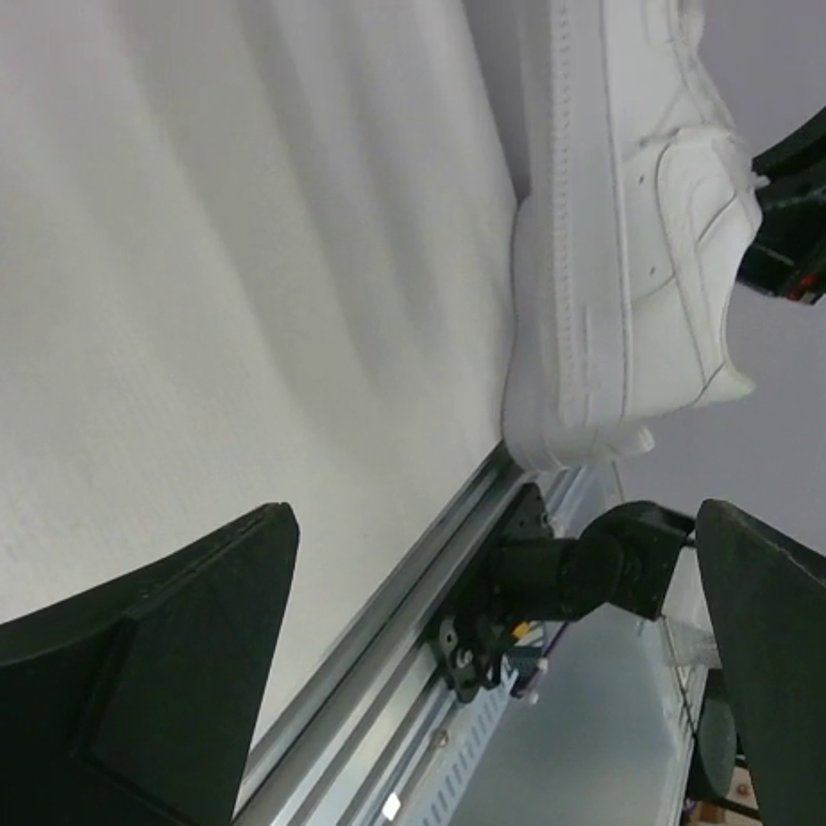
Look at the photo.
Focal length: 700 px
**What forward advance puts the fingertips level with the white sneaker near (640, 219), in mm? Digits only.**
201

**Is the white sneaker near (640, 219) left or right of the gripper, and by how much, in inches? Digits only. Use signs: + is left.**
-2.7

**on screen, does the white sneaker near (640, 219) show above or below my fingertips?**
above

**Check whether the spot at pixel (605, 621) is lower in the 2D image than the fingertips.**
yes

